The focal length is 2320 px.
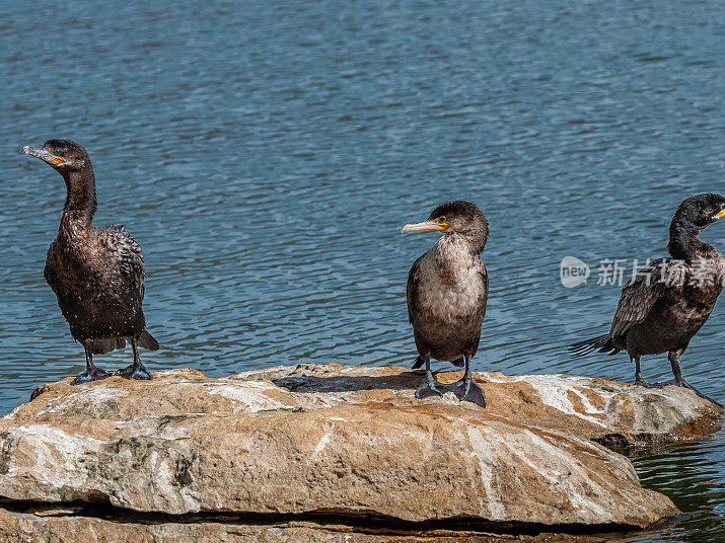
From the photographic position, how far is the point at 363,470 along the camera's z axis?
1173 cm

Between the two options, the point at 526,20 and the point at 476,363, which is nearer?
the point at 476,363

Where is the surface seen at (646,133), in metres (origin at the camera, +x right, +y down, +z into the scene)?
(4.15, -2.02, 33.94)

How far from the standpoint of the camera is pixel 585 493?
12023 millimetres

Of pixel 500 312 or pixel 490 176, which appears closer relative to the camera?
pixel 500 312

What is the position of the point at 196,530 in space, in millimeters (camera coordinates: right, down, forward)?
(-830, 1294, 11616)

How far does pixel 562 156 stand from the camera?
3239 cm

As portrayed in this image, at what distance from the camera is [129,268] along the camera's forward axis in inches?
652

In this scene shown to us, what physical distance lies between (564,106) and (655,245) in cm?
1090

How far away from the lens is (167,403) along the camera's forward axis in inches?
550

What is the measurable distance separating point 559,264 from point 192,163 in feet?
32.7

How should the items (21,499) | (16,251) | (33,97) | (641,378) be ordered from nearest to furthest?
1. (21,499)
2. (641,378)
3. (16,251)
4. (33,97)

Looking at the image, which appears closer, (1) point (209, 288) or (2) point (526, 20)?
(1) point (209, 288)

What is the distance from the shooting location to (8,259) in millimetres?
27077

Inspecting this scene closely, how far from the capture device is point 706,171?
30359mm

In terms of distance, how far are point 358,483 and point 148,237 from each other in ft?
55.4

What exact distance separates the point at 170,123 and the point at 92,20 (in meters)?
15.4

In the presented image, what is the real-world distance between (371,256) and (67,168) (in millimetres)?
9638

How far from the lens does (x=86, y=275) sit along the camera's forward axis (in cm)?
1611

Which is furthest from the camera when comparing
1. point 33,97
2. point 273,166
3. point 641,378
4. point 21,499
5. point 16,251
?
point 33,97

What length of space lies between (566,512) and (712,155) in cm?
2017

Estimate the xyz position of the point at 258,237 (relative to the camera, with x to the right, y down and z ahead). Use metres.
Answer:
(-1.25, -0.41, 27.92)

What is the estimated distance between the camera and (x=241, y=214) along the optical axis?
97.4ft
